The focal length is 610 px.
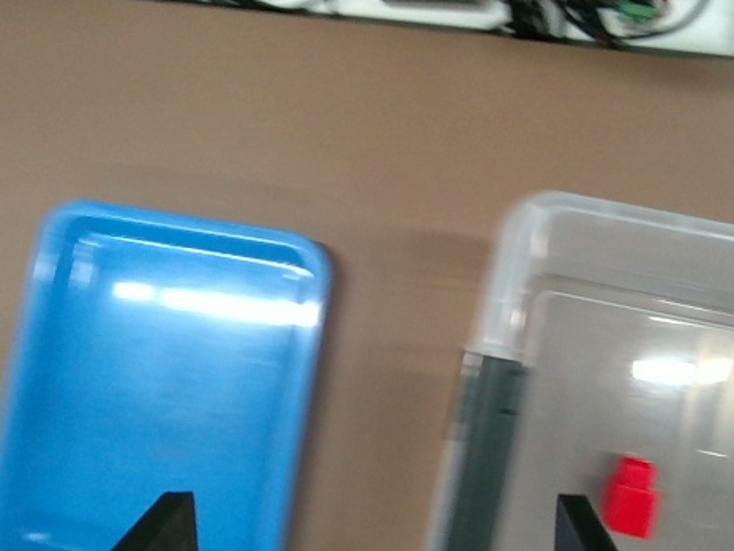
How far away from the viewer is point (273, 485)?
0.506 meters

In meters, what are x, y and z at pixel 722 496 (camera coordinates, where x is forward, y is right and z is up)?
(0.468, 0.289, -0.180)

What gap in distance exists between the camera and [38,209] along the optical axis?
23.52 inches

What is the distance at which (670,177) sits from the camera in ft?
1.661

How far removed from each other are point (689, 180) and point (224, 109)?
41.7 cm

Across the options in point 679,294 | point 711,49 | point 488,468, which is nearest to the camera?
point 488,468

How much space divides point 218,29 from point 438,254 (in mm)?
297

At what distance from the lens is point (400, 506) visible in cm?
51.2

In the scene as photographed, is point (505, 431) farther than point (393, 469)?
No

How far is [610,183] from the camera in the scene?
1.686 ft

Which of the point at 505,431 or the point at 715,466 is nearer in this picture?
the point at 505,431

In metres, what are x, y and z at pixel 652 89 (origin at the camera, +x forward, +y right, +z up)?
(0.518, 0.248, 0.162)

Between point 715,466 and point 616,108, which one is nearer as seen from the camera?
point 715,466

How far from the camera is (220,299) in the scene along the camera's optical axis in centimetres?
55.5

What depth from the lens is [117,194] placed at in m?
0.586

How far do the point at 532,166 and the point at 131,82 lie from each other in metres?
0.381

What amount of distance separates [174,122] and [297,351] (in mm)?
247

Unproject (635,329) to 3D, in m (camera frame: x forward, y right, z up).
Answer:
(0.493, 0.224, -0.045)

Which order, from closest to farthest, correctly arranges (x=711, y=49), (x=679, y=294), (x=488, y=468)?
1. (x=488, y=468)
2. (x=679, y=294)
3. (x=711, y=49)

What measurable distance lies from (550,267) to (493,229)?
6.6cm

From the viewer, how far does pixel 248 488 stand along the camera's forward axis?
0.532m

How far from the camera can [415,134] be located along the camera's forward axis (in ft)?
1.795
